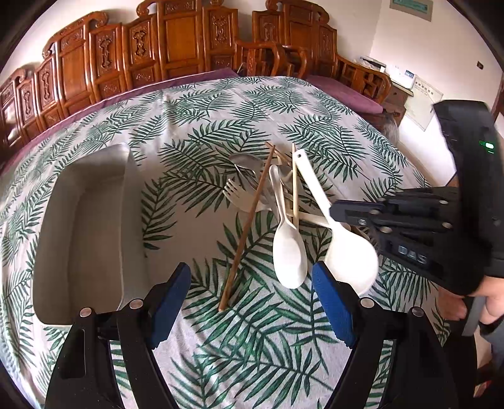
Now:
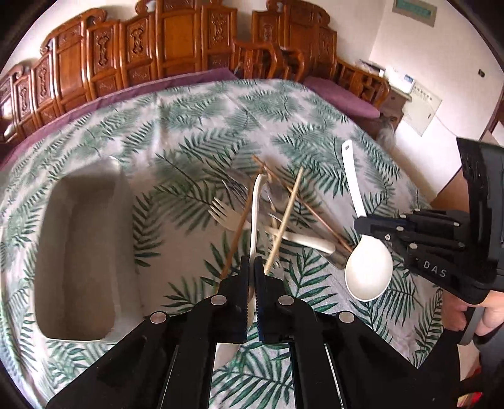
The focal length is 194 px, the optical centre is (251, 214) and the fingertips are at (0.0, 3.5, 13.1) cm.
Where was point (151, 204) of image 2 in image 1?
[160, 190]
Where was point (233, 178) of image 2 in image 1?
[243, 164]
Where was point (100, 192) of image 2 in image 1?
[108, 180]
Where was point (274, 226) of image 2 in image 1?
[288, 207]
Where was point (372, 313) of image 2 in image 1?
[390, 295]
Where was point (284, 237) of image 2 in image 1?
[299, 217]
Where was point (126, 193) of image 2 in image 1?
[135, 180]
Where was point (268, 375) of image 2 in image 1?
[287, 364]
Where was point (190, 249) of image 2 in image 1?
[202, 231]
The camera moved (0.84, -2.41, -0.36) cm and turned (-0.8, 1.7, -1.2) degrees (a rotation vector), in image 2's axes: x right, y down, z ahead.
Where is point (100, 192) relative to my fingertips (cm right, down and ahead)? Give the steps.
Same point in image 1: (108, 180)
Lens distortion: too large to triangulate
Depth ≈ 21.4 cm
Right of the camera ≈ -21.7 cm
Down from the camera ≈ -3.1 cm
From the fingertips = (right, down, depth) - fingertips = (-21.7, -3.1, 21.4) - (0.0, 3.5, 13.1) = (-21.7, -6.6, 8.3) cm
Would the fingertips close on that exact spot? no
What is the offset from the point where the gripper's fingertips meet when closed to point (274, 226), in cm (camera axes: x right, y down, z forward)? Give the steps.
Same point in image 1: (288, 207)
Lens distortion: small
With the camera's turn undone = (288, 207) rotated by (0.8, -1.7, 1.2) degrees = (282, 205)
Parallax in y = 205 - 226 = -21 px
Pixels from centre = 205 - 214 = -9 px
Depth = (focal length · move down - pixels from centre · move ahead) / parallax = (194 · (-2.41) - (-9) · (-0.36)) / (-21) = (-467.54 - 3.24) / (-21) = -470.78 / (-21) = 22.4 cm
Right of the camera = (x - centre x) · depth / focal length = (274 - 251) · 22.4 / 194 = 2.7 cm
Down from the camera = (y - centre y) · depth / focal length = (226 - 214) · 22.4 / 194 = 1.4 cm
From the fingertips = (right, down, depth) - fingertips = (2.7, 1.4, 22.4) - (0.0, 3.5, 13.1) = (2.7, -2.1, 9.3) cm
Would the fingertips close on that exact spot? no
